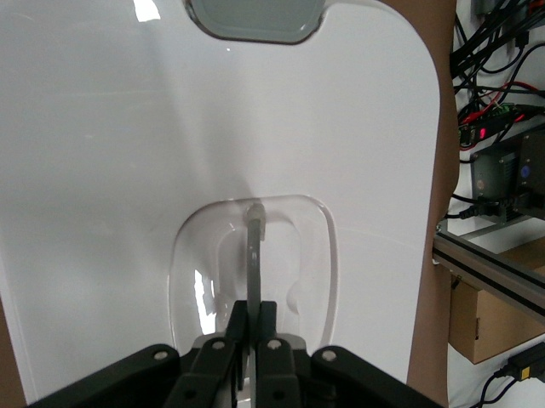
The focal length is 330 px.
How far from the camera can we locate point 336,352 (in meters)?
0.110

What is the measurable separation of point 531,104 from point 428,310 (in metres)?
0.389

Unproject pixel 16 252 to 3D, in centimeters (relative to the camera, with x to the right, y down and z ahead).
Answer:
(-12.0, 2.1, 15.1)

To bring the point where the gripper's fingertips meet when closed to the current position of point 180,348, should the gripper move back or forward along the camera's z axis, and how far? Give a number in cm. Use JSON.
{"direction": "forward", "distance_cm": 2.4}

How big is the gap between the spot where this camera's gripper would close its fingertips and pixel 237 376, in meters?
0.036

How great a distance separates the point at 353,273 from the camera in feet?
0.671

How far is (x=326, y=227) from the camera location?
191 millimetres

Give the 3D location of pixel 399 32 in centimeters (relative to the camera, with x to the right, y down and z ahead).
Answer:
(6.6, -9.3, 17.3)

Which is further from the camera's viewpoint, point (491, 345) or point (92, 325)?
point (491, 345)

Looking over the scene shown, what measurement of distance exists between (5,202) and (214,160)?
0.093 meters

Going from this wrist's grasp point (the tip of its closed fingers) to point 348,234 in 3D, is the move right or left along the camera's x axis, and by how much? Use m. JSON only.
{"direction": "right", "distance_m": 0.054}

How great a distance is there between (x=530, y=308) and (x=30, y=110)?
0.509 m

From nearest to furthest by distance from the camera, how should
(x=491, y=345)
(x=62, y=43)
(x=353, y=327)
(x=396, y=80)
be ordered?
(x=62, y=43) → (x=396, y=80) → (x=353, y=327) → (x=491, y=345)

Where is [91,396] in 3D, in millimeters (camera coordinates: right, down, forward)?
(-51, 53, 91)

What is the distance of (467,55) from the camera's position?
46.4 cm

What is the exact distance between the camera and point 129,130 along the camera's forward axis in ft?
0.502

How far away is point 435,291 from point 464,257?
0.130 metres

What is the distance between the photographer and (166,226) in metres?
0.167

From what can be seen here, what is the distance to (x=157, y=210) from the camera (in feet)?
0.537

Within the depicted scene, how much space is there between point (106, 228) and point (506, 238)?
0.706 meters

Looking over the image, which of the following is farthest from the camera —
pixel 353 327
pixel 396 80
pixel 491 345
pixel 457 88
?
pixel 491 345

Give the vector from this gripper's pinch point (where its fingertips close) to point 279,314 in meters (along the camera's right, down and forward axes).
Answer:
(0.013, 0.001, 0.031)

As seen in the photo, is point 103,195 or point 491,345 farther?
point 491,345

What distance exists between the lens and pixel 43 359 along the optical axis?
0.551 feet

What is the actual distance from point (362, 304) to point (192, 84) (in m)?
0.164

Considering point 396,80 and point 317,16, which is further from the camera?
point 396,80

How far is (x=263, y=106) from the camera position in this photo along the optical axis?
0.162 m
